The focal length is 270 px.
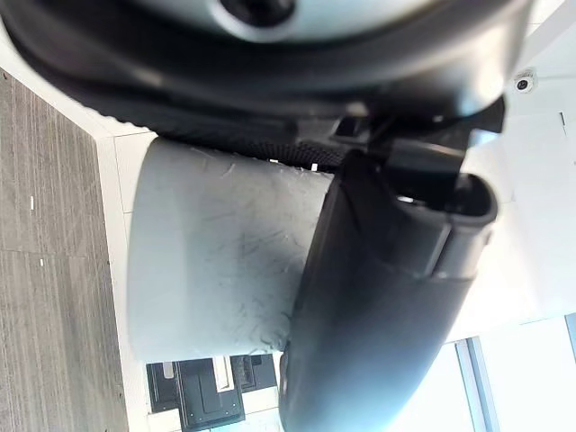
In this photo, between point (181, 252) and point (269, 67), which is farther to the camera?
point (181, 252)

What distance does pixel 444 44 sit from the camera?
4.5 cm

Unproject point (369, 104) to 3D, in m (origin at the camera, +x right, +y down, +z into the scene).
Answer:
(0.013, -0.024, 0.054)

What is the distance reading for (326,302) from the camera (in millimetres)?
68

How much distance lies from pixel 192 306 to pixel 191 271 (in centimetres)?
1.1

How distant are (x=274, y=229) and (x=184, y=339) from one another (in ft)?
0.146

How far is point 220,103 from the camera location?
5.5 cm

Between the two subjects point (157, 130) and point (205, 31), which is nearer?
point (205, 31)

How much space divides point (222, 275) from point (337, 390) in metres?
0.046

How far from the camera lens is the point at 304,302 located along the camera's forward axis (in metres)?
0.076

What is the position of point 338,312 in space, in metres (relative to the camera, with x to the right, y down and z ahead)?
(0.009, 0.021, 0.066)

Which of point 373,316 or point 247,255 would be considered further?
point 247,255

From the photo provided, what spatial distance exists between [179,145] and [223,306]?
53mm

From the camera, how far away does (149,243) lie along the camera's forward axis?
82 millimetres

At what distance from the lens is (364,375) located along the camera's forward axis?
2.76 inches

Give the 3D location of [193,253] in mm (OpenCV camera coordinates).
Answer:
(-33, 8, 84)

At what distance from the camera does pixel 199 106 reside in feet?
0.184

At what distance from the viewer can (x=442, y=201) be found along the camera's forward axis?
62mm

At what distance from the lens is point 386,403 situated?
74mm

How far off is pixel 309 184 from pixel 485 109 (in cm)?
5.3

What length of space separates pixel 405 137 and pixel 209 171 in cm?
6.0
